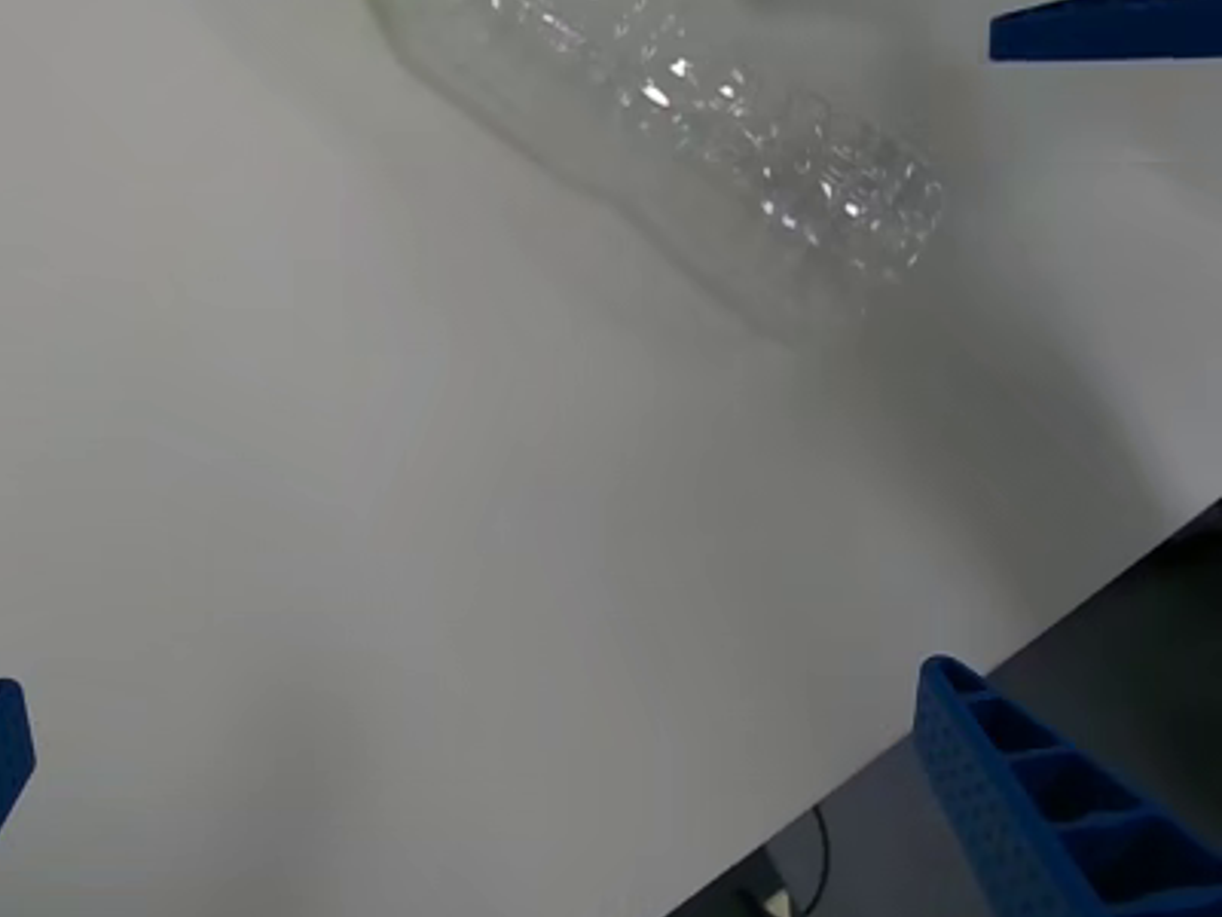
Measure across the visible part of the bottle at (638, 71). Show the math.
True size ≈ 6.7 cm
Edges: (561, 176), (686, 7)
Size in pixels = √((686 − 561)² + (176 − 7)²) = 210 px
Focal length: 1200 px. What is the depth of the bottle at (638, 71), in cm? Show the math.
Depth = focal length × true size / size in pixels = 1200 × 6.7 / 210 = 38.3 cm
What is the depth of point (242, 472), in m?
0.311
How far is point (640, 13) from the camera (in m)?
0.365
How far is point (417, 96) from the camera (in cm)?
38.7
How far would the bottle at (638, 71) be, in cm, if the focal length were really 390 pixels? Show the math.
Depth = focal length × true size / size in pixels = 390 × 6.7 / 210 = 12.4 cm
